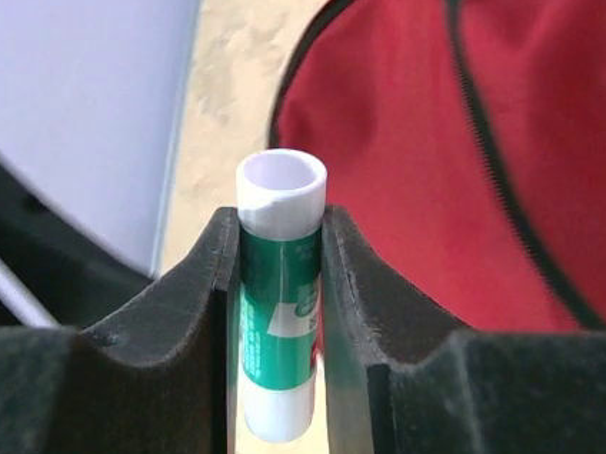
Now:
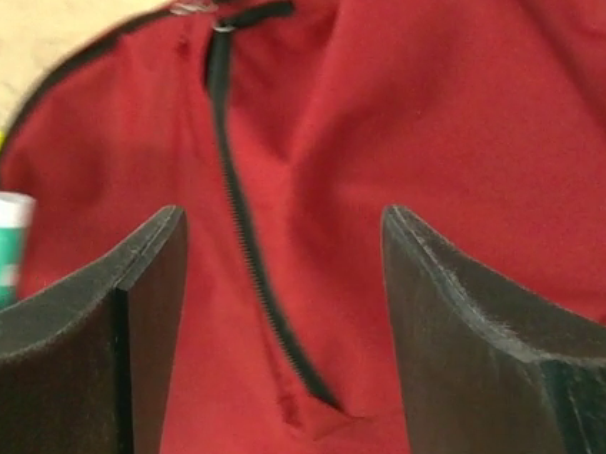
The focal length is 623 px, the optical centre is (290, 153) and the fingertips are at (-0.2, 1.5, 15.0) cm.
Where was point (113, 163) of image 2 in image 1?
[379, 102]
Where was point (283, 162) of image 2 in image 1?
[522, 51]
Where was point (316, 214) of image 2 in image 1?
[568, 108]
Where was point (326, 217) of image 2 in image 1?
[580, 110]
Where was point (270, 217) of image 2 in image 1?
[511, 119]
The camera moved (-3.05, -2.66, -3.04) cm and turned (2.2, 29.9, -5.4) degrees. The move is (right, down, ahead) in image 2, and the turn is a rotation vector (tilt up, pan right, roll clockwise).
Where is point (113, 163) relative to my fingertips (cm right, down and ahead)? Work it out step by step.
In image 1: (379, 102)
Lens distortion: small
Without the rotation = (379, 102) rotated by (-2.2, -29.9, 5.4) degrees = (46, 117)
Parallax in x = 46 - 113 = -67 px
Pixels from centre = 46 - 290 = -244 px
Depth = (focal length * move right - pixels from centre * move ahead) / parallax = (623 * (-3.05) - (-244) * (-3.04)) / (-67) = (-1900.15 - 741.76) / (-67) = -2641.91 / (-67) = 39.4 cm
Right of the camera = (x - centre x) * depth / focal length = (113 - 290) * 39.4 / 623 = -11.2 cm
Down from the camera = (y - centre y) * depth / focal length = (163 - 153) * 39.4 / 623 = 0.6 cm
Offset = (right, down, depth) - fingertips = (-11.2, 0.6, 39.4) - (-0.2, 1.5, 15.0) = (-11.0, -0.9, 24.4) cm
Between the fingers? no
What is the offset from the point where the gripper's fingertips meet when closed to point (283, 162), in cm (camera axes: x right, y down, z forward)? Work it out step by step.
In image 1: (522, 51)
Lens distortion: small
Without the rotation = (522, 51) rotated by (-2.2, -29.9, 5.4) degrees = (193, 87)
Parallax in x = 193 - 283 = -90 px
Pixels from centre = 193 - 290 = -97 px
Depth = (focal length * move right - pixels from centre * move ahead) / parallax = (623 * (-3.05) - (-97) * (-3.04)) / (-90) = (-1900.15 - 294.88) / (-90) = -2195.03 / (-90) = 24.4 cm
Right of the camera = (x - centre x) * depth / focal length = (283 - 290) * 24.4 / 623 = -0.3 cm
Down from the camera = (y - centre y) * depth / focal length = (162 - 153) * 24.4 / 623 = 0.4 cm
Offset = (right, down, depth) - fingertips = (-0.3, 0.4, 24.4) - (-0.2, 1.5, 15.0) = (-0.1, -1.1, 9.4) cm
Between the fingers? no
